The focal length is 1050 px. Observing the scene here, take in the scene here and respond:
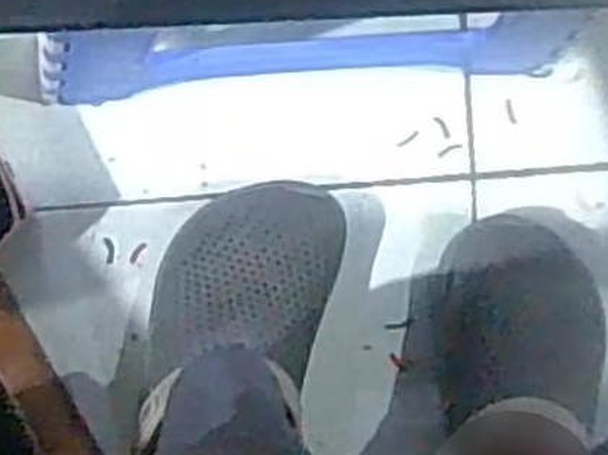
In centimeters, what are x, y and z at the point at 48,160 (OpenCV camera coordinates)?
(-16.1, -4.3, 64.8)

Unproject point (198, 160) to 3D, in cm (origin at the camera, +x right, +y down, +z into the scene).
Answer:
(-6.8, -4.3, 66.4)

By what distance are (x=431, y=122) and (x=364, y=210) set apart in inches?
2.88

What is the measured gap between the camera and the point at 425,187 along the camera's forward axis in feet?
2.237

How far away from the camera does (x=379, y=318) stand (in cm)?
68.4

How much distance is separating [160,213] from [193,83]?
0.087 metres

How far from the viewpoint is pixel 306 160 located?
67.9 centimetres

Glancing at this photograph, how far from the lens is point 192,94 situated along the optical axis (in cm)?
66.9

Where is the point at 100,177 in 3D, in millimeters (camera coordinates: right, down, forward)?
(-129, -32, 655)

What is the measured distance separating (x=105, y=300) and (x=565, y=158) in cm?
30.9

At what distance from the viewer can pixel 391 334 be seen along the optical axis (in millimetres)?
687

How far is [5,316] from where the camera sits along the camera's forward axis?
64.8 cm

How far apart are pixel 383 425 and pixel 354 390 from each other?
0.030 m

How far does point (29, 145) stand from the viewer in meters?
0.643

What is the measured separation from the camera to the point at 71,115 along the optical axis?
651mm

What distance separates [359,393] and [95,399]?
0.170 metres

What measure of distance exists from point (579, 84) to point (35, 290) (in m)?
0.372

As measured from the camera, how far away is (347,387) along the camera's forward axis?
2.229ft
